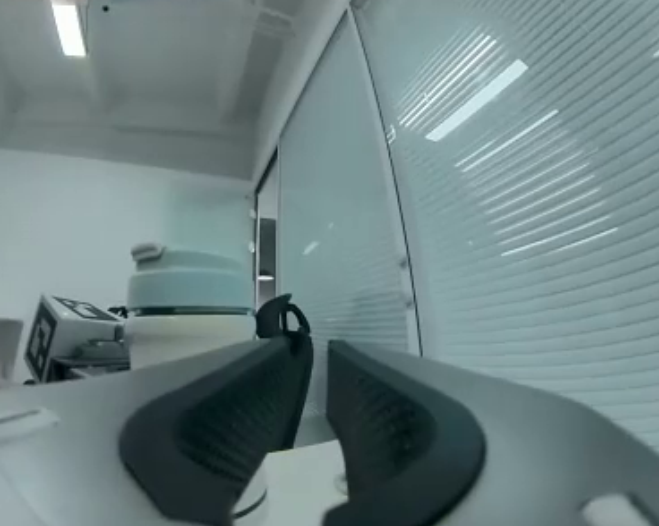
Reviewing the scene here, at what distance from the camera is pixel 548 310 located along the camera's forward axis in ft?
1.247

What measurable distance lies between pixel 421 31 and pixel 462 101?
1.012 ft

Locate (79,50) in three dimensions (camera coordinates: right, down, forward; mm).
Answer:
(-1844, -1464, 1128)

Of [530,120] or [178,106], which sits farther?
[178,106]

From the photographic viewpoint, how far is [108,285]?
1957 millimetres

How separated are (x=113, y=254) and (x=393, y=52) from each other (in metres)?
2.575

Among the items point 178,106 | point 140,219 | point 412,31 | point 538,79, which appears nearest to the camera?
point 538,79

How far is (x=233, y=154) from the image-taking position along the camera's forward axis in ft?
8.828

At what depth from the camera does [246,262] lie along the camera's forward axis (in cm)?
252.4

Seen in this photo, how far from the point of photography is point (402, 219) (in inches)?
27.12

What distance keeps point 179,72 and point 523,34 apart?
303.6 centimetres

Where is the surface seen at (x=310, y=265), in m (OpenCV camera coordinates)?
(-0.084, 0.013, 1.229)

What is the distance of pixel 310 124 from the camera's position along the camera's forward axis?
51.88 inches

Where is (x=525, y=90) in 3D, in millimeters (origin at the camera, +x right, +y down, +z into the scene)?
(367, -295, 374)

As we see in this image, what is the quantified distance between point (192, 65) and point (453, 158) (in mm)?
2853

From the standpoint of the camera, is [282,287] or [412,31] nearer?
[412,31]

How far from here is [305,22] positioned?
4.787 feet

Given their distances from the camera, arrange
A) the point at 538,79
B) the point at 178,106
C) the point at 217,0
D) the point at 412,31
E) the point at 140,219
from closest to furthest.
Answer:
the point at 538,79
the point at 412,31
the point at 217,0
the point at 140,219
the point at 178,106

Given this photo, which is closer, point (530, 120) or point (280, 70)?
point (530, 120)

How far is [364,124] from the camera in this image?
85.1cm

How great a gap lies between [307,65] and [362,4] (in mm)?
579

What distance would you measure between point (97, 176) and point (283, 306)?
2587 millimetres

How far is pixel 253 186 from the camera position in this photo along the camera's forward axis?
8.682 feet
